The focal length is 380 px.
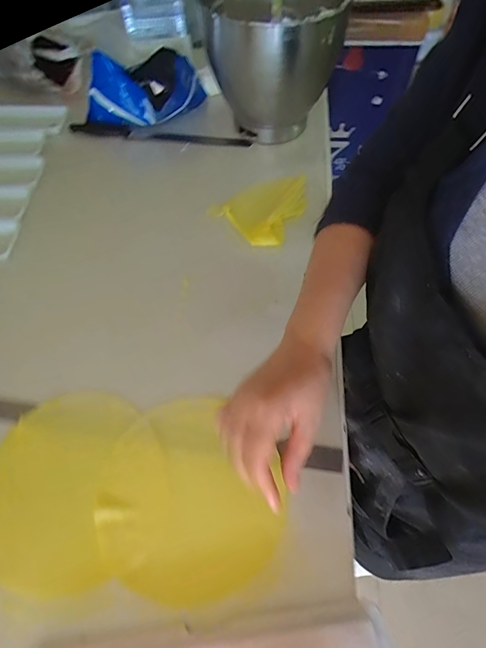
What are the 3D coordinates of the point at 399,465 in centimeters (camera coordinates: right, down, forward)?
(15.6, 14.0, 37.4)

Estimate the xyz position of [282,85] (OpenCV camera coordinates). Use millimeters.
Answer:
(69, -410, 646)

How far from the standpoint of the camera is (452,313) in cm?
21.4

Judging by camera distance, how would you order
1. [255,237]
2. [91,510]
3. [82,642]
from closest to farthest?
[82,642] < [91,510] < [255,237]

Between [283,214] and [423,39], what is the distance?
91.8 centimetres

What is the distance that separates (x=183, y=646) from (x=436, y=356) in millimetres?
334

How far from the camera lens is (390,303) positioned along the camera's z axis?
0.988 ft

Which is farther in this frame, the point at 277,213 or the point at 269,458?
the point at 277,213

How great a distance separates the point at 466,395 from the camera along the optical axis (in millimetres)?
230

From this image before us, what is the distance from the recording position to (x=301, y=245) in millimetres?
594

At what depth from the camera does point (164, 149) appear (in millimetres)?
719

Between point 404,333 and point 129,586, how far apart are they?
35.4 centimetres

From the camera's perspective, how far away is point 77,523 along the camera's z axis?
0.405m

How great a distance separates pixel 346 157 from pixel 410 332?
1265mm

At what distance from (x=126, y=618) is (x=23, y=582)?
11.4 centimetres

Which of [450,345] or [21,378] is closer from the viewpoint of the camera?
[450,345]

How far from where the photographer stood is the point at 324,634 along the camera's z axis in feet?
1.105

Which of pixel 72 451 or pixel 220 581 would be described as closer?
pixel 220 581

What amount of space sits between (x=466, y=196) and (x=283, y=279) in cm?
38.7

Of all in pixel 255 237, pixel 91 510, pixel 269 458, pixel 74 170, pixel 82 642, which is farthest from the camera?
pixel 74 170

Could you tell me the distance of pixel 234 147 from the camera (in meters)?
0.728

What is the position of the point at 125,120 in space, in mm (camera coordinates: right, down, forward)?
(-223, -386, 710)

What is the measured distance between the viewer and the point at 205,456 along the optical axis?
42.8 cm
